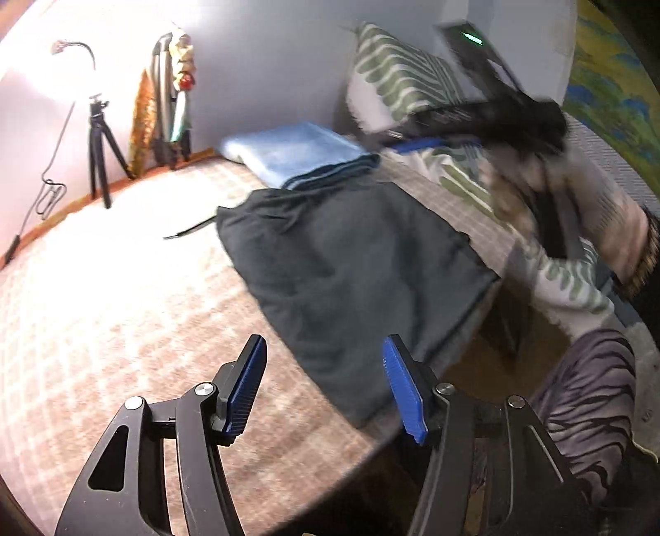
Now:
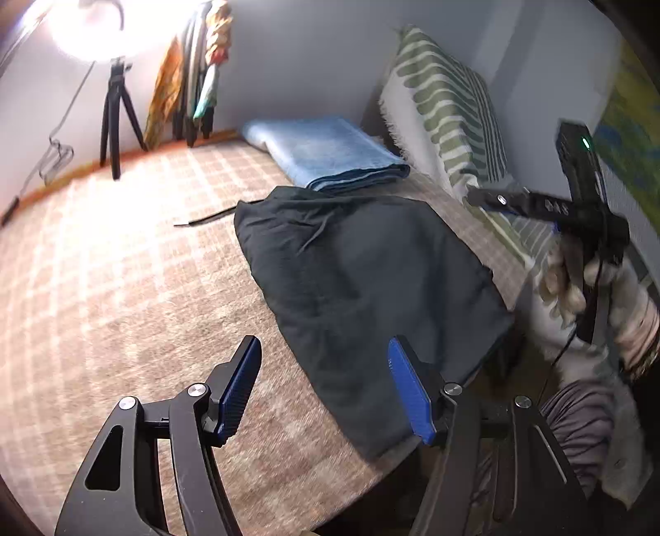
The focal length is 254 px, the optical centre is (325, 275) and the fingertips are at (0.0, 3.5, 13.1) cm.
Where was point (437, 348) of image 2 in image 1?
[415, 309]
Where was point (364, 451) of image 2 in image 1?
[352, 416]
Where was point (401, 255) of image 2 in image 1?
[370, 231]
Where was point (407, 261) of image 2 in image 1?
[377, 235]
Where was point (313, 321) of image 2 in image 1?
[291, 299]
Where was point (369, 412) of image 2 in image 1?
[352, 377]
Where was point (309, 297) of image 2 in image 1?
[285, 278]
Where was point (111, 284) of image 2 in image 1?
[112, 296]
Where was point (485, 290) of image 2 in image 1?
[460, 251]
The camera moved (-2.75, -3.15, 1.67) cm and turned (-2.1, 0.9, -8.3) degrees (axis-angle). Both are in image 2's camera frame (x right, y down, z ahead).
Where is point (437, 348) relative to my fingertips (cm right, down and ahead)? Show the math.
Same point in image 1: (415, 309)
Lens distortion: too large to triangulate
Estimated depth ≈ 21.5 cm
Right of the camera ≈ 10.5 cm
Down from the camera ≈ 6.9 cm
From the fingertips = (right, down, depth) − fingertips = (10.5, 6.9, 21.5) − (0.0, 3.5, 13.1) = (10.5, 3.4, 8.4) cm
Is that point where the fingertips would close? no
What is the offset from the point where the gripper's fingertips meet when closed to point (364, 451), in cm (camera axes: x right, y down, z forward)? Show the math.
Same point in image 1: (352, 416)
Lens distortion: too large to triangulate
Estimated depth ≈ 16.2 cm
Right of the camera ≈ 3.0 cm
Down from the camera ≈ 13.7 cm
From the fingertips = (right, down, depth) − fingertips = (3.0, 13.7, 16.2) − (0.0, 3.5, 13.1) = (3.0, 10.2, 3.1) cm
Is that point where the fingertips would close? no
